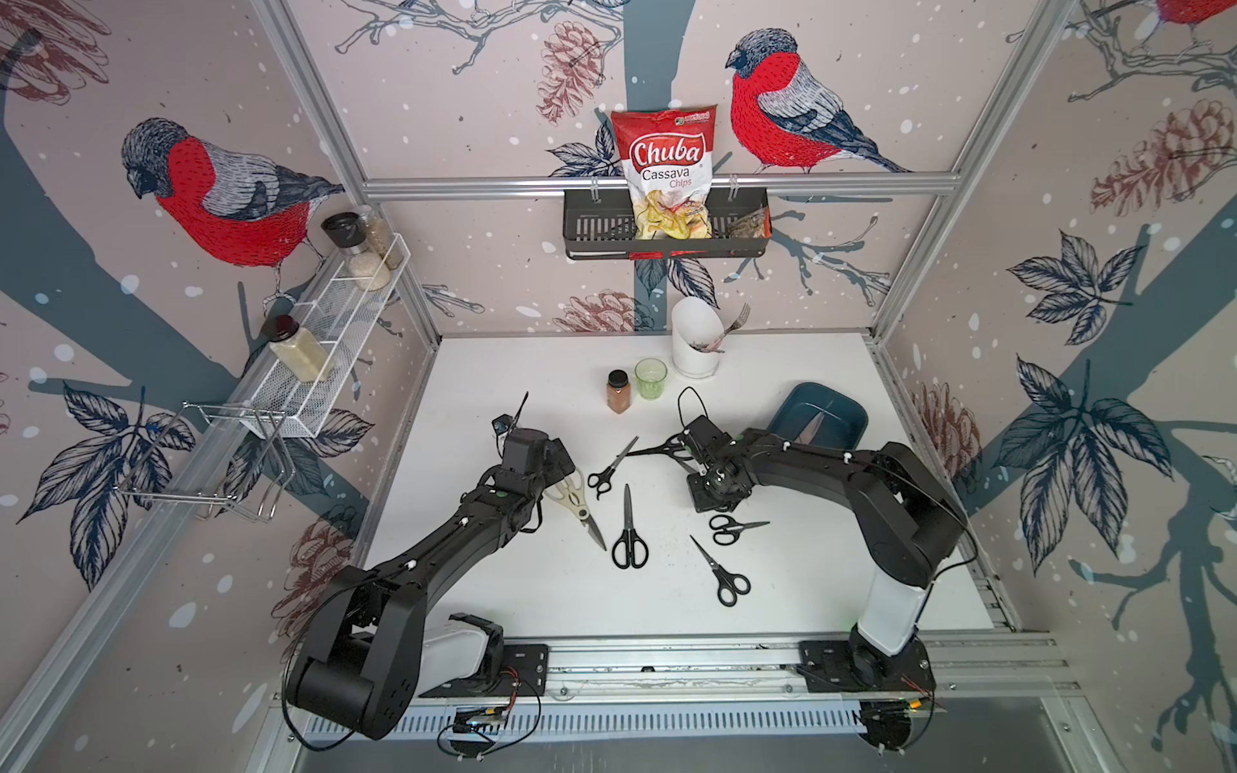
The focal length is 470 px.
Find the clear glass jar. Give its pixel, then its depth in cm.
(379, 233), 86.3 cm
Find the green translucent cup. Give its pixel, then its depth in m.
(651, 373), 1.090 m
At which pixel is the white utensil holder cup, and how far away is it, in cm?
(697, 327), 107.8 cm
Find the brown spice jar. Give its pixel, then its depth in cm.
(619, 386), 100.8 cm
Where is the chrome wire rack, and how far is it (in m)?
(243, 462), 0.699 m
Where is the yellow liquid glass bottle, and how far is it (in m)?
(299, 350), 0.673 m
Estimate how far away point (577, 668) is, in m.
0.763
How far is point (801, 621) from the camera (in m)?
0.795
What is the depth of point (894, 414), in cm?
107.4
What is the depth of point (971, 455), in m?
0.949
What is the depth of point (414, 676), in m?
0.448
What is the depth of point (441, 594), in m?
0.499
